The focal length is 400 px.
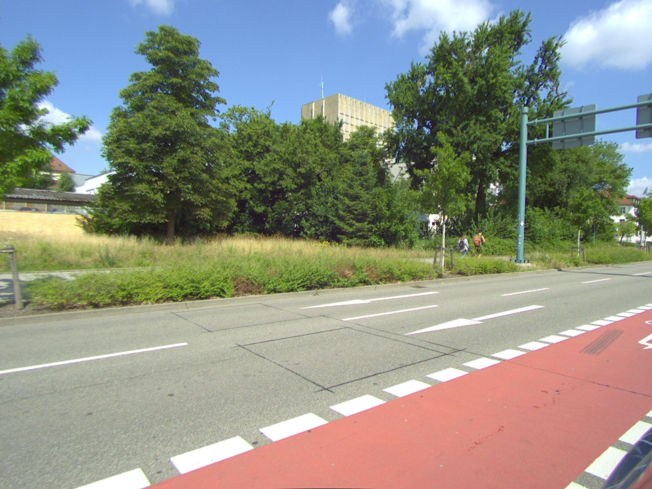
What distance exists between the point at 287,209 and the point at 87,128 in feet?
71.4

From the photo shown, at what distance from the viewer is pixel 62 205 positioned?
2578 cm

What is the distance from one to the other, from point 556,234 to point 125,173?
115 feet

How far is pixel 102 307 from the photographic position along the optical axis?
8.25 metres

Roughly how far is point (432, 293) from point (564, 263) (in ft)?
46.6

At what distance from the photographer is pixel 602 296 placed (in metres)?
11.2

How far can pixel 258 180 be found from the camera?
28.1 metres

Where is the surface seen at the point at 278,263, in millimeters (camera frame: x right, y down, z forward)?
(-1342, 518, 11329)

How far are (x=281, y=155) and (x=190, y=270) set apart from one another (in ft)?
65.2

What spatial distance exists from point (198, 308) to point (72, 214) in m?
22.4

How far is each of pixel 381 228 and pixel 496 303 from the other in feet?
58.8

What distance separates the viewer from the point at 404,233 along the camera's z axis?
2609 centimetres

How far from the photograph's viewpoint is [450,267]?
17.2 meters

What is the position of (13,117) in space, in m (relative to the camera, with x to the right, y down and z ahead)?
(-5.47, -2.13, 7.07)

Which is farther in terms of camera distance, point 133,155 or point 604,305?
point 133,155

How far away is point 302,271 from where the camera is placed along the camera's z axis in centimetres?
1133

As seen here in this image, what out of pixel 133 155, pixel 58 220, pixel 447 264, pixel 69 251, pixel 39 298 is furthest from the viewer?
pixel 58 220

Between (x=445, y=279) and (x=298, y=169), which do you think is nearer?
(x=445, y=279)

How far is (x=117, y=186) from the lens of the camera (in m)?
21.0

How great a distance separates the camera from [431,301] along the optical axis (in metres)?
9.97

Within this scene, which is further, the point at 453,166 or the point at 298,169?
the point at 298,169

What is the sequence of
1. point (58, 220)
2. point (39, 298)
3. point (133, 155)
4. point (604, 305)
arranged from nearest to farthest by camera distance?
point (39, 298)
point (604, 305)
point (133, 155)
point (58, 220)

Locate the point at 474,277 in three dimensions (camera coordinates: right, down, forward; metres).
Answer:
(5.85, 1.25, 15.88)
